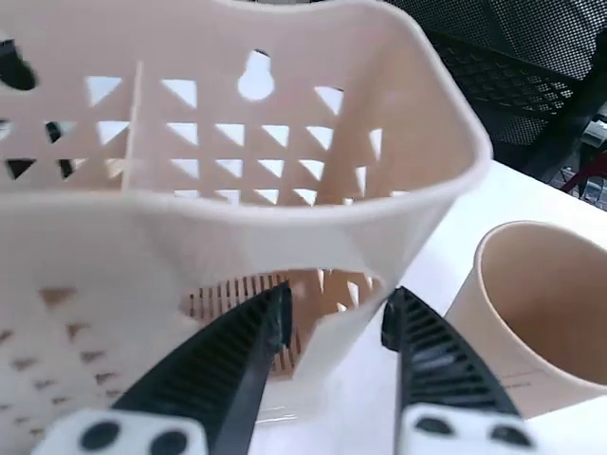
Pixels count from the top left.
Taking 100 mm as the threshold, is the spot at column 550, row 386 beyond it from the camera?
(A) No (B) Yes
B
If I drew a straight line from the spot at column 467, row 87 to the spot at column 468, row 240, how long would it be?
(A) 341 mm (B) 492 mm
A
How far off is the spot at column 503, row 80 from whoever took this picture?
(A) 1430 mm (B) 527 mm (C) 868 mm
B
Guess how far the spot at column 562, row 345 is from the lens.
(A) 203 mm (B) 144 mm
A
